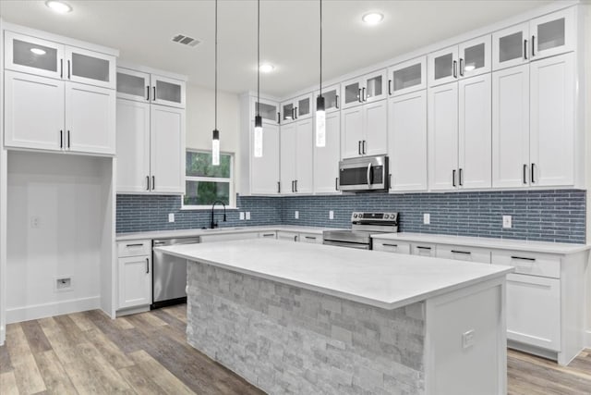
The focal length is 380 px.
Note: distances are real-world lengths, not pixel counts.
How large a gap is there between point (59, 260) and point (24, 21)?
239 centimetres

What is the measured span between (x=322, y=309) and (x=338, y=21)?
8.51 ft

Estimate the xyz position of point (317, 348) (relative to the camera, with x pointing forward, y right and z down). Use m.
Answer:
(2.19, 0.12, 0.86)

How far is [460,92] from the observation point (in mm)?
3801

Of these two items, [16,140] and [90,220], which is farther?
[90,220]

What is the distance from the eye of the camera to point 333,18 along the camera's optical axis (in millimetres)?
3410

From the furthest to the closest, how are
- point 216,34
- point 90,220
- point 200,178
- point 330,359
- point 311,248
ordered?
1. point 200,178
2. point 90,220
3. point 216,34
4. point 311,248
5. point 330,359

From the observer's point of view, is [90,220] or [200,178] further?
[200,178]

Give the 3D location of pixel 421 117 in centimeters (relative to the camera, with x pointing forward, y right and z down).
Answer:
(412, 135, -86)

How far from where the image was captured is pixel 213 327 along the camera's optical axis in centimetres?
306

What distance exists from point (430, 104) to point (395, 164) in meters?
0.74

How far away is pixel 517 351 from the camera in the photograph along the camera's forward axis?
3221 mm

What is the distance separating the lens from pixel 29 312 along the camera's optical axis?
3.99 m

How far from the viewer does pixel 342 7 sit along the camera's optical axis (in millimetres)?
3230

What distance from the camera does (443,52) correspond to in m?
3.93

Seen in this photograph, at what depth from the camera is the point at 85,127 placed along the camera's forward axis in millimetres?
3875

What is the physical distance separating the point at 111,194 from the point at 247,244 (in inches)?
71.7

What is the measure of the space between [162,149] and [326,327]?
11.1ft

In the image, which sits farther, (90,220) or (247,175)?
(247,175)

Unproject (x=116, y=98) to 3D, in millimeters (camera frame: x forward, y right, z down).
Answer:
(4320, -2008, -1111)

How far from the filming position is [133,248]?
4.25m

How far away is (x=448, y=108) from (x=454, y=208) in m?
1.08

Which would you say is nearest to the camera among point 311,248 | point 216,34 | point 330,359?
point 330,359
